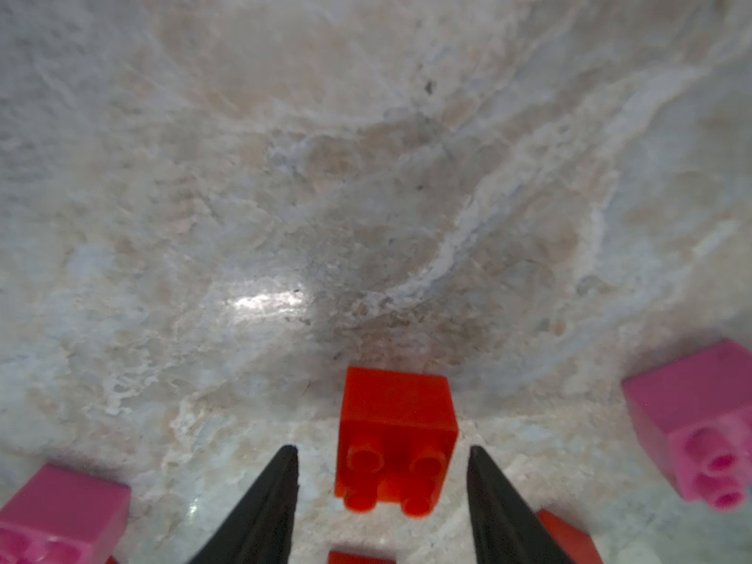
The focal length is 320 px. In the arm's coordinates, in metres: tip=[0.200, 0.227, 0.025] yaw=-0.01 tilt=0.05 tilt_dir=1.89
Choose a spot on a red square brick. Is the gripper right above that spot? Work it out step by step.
Red square brick: pixel (395, 414)
Going straight down, the gripper lands at: (390, 462)
Offset right in the picture: about 0.002 m
Offset up in the picture: about 0.021 m
Picture right, in the arm's axes = (cos(yaw), sin(yaw)) = (cos(-0.01), sin(-0.01)) = (1.000, -0.010)
Picture up, in the arm's axes = (-sin(yaw), cos(yaw)) = (0.010, 1.000)
Move = offset right * picture right + offset up * picture up = 0.002 * (1.000, -0.010) + 0.021 * (0.010, 1.000) = (0.002, 0.021) m
New position = tip + move = (0.200, 0.227) + (0.002, 0.021) = (0.202, 0.248) m
Distance to move = sqrt(0.002^2 + 0.021^2) = 0.021 m
Lined up (within 0.02 m)? 0.021 >= 0.02, so no
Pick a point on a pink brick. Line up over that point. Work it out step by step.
Pink brick: pixel (718, 414)
Going straight down, the gripper lands at: (390, 462)
Offset right in the picture: about 0.085 m
Offset up in the picture: about 0.024 m
Picture right, in the arm's axes = (cos(yaw), sin(yaw)) = (cos(-0.01), sin(-0.01)) = (1.000, -0.010)
Picture up, in the arm's axes = (-sin(yaw), cos(yaw)) = (0.010, 1.000)
Move = offset right * picture right + offset up * picture up = 0.085 * (1.000, -0.010) + 0.024 * (0.010, 1.000) = (0.085, 0.023) m
New position = tip + move = (0.200, 0.227) + (0.085, 0.023) = (0.285, 0.250) m
Distance to move = sqrt(0.085^2 + 0.023^2) = 0.088 m
Lined up already (within 0.02 m)? 0.088 >= 0.02, so no
